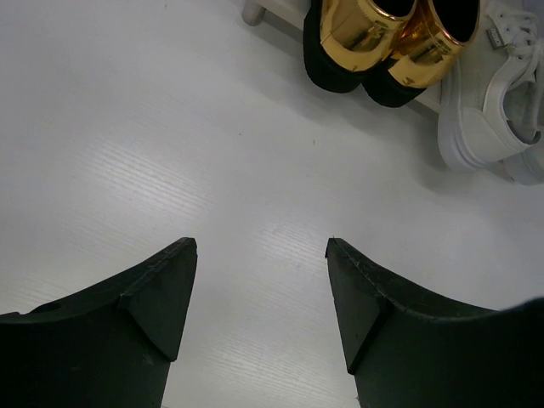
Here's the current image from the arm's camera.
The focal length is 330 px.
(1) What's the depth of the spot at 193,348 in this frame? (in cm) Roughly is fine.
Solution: around 35 cm
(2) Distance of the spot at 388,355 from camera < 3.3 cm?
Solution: no
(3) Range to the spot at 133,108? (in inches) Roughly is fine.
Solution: around 14 in
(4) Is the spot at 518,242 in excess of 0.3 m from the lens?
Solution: yes
